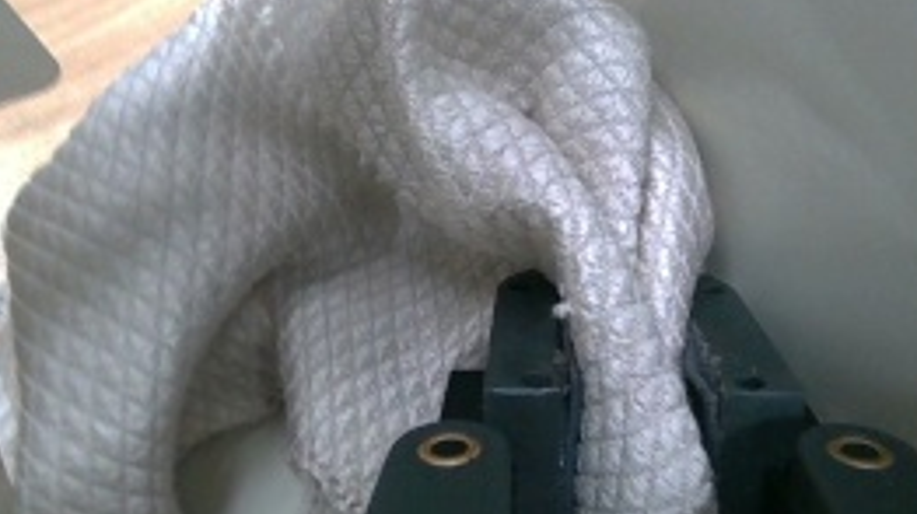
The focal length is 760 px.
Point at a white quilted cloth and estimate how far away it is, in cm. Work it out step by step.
Pixel: (393, 134)
Edges: (1, 318), (684, 318)
Apparent span = 684 - 1 = 683 px
Physical span: about 8.7 cm
Depth = focal length * physical span / apparent span = 760 * 8.7 / 683 = 9.7 cm
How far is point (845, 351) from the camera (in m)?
0.11
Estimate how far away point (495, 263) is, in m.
0.11
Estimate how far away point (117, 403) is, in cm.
9.8
